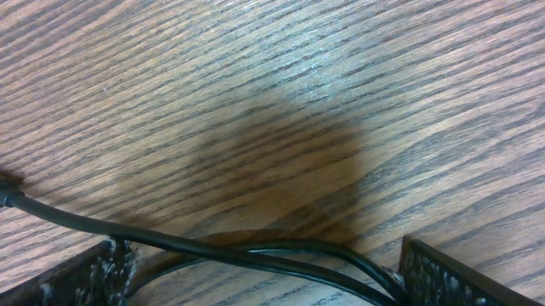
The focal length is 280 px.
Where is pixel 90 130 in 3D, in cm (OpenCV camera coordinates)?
(-7.0, -0.8, 10.6)

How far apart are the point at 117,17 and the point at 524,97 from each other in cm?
14.6

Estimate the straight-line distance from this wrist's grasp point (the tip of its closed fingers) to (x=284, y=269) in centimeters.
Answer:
1.2

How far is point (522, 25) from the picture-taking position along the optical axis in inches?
3.54

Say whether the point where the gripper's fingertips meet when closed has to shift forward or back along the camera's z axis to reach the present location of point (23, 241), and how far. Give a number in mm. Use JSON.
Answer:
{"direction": "forward", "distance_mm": 18}

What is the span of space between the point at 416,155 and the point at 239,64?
70mm

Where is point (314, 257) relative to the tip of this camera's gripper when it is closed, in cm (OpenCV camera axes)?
(1.7, 0.4, 0.6)

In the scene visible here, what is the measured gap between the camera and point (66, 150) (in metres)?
0.108

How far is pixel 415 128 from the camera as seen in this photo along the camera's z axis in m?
0.095

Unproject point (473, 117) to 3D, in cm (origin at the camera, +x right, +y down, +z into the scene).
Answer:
(6.9, -1.2, 9.3)

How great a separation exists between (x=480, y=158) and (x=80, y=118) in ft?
0.483

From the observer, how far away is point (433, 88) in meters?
0.094

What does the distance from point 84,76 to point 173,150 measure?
0.045 meters

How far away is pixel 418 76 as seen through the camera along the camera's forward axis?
9.4 centimetres

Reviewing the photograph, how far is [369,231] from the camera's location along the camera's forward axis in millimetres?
99

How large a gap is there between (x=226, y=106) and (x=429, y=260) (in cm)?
8.1

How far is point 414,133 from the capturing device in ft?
0.313

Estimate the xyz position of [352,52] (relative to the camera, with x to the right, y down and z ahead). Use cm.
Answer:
(2.9, -3.5, 9.5)

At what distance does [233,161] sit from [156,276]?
0.055m

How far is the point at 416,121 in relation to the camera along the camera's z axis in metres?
0.095

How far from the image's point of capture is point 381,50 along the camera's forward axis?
0.095 meters

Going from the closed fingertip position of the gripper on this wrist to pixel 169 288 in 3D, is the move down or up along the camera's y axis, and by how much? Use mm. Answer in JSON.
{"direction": "down", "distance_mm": 19}
